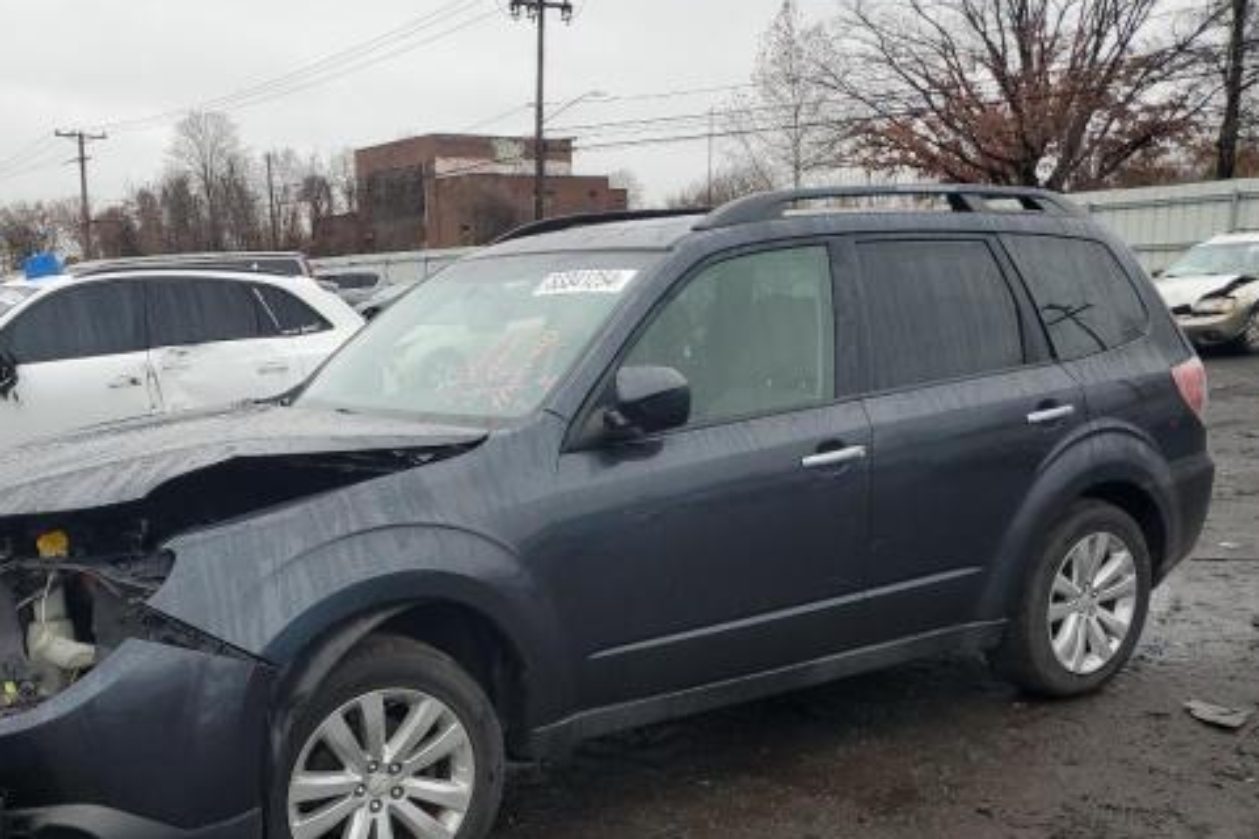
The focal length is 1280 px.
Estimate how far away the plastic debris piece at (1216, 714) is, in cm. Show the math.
Endpoints: (1183, 708), (1249, 721)
Actual span ≈ 25.1 cm
Apparent span = sqrt((1249 - 1183)^2 + (721 - 708)^2) = 67 px
Distance = focal length * actual span / apparent span = 1280 * 25.1 / 67 = 479.5 cm
